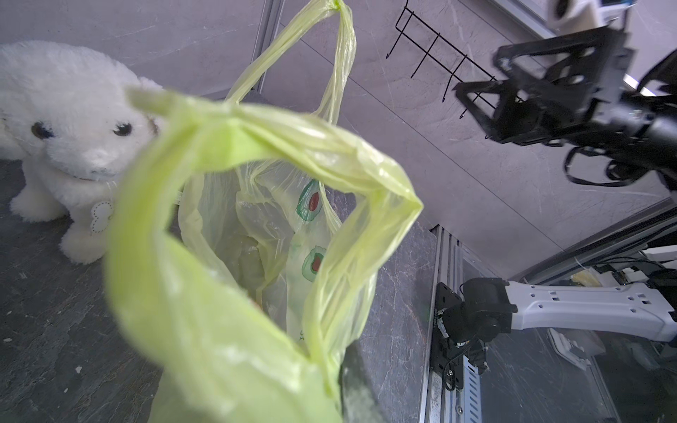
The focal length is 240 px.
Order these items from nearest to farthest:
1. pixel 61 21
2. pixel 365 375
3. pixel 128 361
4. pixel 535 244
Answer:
pixel 365 375 → pixel 128 361 → pixel 61 21 → pixel 535 244

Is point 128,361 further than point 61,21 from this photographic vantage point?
No

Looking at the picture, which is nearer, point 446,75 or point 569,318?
point 569,318

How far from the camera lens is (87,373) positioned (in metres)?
0.246

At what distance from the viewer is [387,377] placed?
394 millimetres

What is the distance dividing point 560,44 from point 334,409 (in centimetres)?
27.5

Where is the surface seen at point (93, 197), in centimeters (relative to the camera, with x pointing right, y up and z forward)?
(-27.1, 0.5, 26.2)

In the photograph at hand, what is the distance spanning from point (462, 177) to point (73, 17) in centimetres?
81.0

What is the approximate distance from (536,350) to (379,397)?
0.527 m

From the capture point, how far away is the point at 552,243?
0.651 meters

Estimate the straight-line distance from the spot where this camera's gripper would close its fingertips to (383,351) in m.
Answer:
0.385

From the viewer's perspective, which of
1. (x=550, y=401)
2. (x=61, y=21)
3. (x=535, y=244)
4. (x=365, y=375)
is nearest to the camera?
(x=365, y=375)

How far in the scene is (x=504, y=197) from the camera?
2.104 feet

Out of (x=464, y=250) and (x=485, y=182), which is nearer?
(x=485, y=182)

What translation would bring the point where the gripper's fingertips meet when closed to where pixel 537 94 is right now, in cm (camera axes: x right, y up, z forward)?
(16.2, 13.2, 9.6)

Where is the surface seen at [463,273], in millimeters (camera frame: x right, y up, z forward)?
(356, -188, 671)

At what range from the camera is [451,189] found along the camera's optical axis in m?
0.687

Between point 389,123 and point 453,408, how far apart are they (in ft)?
1.991

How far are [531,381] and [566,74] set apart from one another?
652 mm

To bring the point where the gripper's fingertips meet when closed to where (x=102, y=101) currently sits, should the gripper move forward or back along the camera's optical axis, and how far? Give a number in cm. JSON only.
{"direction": "forward", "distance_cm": 11.9}

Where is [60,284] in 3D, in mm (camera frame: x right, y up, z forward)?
(-322, -90, 275)

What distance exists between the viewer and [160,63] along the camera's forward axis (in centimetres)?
47.3

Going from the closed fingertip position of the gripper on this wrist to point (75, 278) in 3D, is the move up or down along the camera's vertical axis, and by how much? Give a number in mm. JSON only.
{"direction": "down", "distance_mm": 36}

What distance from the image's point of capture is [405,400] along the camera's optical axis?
0.385 metres

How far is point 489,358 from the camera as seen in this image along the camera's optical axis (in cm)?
52.5

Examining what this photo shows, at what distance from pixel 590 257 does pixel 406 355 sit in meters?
0.567

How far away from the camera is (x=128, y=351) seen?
26.9 centimetres
